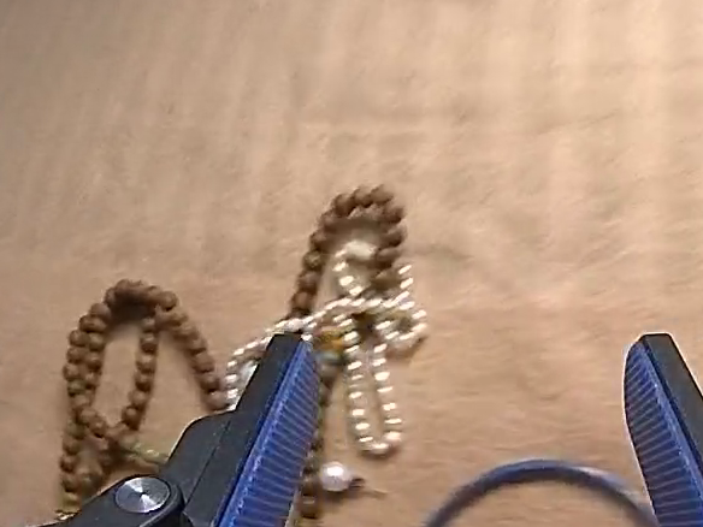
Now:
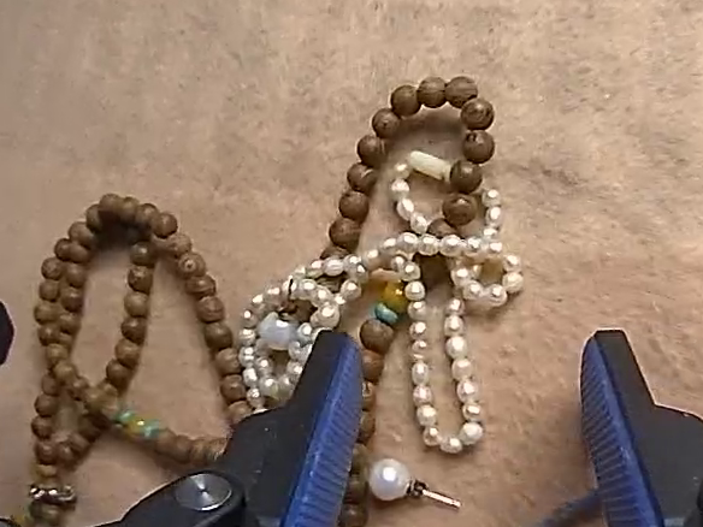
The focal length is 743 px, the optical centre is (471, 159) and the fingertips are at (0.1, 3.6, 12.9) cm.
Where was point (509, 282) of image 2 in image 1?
[418, 330]
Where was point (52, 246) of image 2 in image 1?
[76, 321]
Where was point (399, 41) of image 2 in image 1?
[338, 161]
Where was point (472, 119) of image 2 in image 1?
[389, 215]
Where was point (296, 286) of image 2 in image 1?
[266, 341]
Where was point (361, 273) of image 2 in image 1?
[313, 329]
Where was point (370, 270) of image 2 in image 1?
[318, 326]
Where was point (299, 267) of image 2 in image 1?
[268, 328]
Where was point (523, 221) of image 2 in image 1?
[427, 287]
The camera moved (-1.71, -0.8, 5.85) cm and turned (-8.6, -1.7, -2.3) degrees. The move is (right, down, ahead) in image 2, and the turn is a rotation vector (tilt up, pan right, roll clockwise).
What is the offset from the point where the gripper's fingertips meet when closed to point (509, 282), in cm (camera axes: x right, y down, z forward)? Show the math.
Same point in image 1: (418, 330)
Lens distortion: small
Without the rotation = (418, 330) rotated by (8.6, 1.7, 2.3) degrees = (437, 214)
Shift in x = 437 − 509 = -72 px
Pixels from centre = 437 − 471 = -34 px
Depth = (focal length × move right − pixels from centre × move ahead) / shift = (743 × (-1.71) − (-34) × 5.85) / (-72) = (-1270.53 − (-198.9)) / (-72) = -1071.63 / (-72) = 14.9 cm
Right of the camera = (x − centre x) × depth / focal length = (509 − 471) × 14.9 / 743 = 0.8 cm
Down from the camera = (y − centre y) × depth / focal length = (282 − 159) × 14.9 / 743 = 2.5 cm
Offset = (right, down, depth) − fingertips = (0.8, 2.5, 14.9) − (0.1, 3.6, 12.9) = (0.7, -1.1, 2.0) cm
Between the fingers? no
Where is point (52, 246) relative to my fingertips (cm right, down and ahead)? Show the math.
Same point in image 1: (76, 321)
Lens distortion: too large to triangulate
Estimated depth ≈ 19.5 cm
Right of the camera ≈ -12.5 cm
Down from the camera ≈ 2.6 cm
Offset = (right, down, depth) − fingertips = (-12.5, 2.6, 19.5) − (0.1, 3.6, 12.9) = (-12.6, -1.0, 6.6) cm
Between the fingers? no
